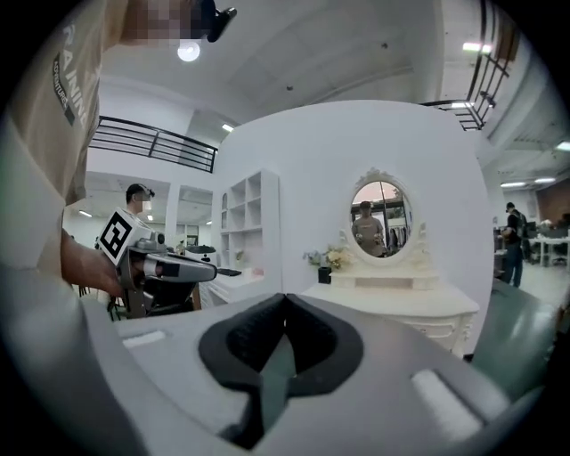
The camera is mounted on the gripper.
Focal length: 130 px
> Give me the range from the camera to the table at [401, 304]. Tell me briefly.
From where the picture was taken, the table at [401, 304] is about 0.52 m away.
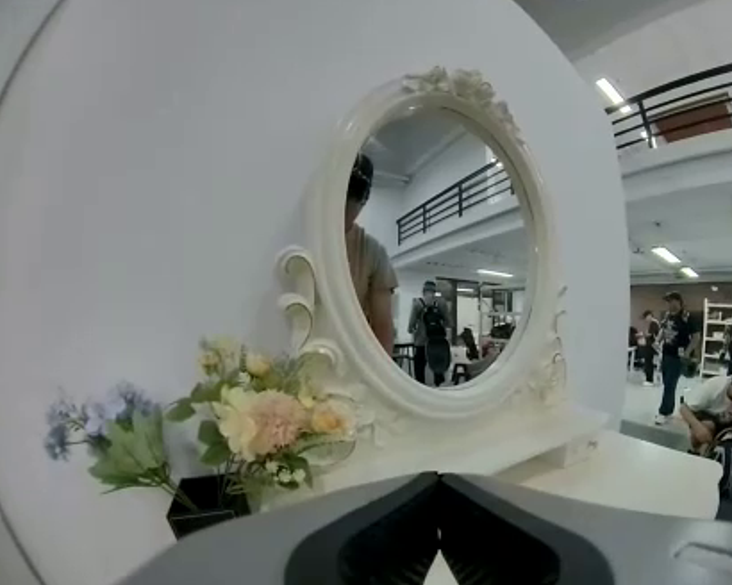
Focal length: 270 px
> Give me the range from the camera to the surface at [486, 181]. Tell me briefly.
From where the picture was taken, the surface at [486, 181] is about 0.58 m away.
